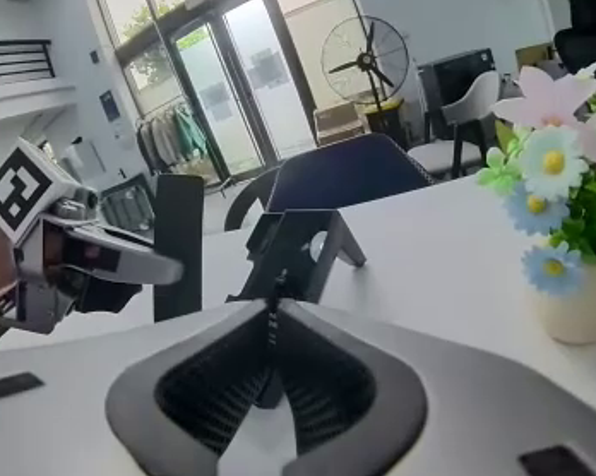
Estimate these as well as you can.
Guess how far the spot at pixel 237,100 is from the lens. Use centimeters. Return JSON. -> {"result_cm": 302.2}
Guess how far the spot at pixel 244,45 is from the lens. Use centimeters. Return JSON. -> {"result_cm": 265.9}
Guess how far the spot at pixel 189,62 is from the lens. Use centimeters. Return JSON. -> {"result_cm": 279.3}
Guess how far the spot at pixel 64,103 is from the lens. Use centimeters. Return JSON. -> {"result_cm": 273.9}
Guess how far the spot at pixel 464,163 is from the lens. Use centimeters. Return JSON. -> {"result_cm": 105.5}
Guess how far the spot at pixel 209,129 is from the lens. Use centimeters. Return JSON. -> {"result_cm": 327.9}
